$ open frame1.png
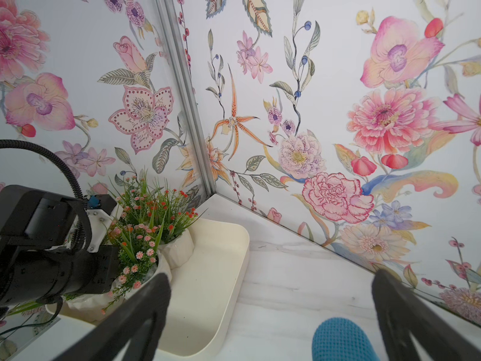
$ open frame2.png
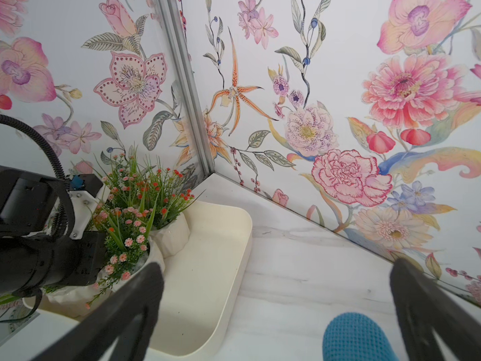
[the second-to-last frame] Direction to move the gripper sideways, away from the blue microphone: left.
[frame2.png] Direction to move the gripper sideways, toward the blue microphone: right.
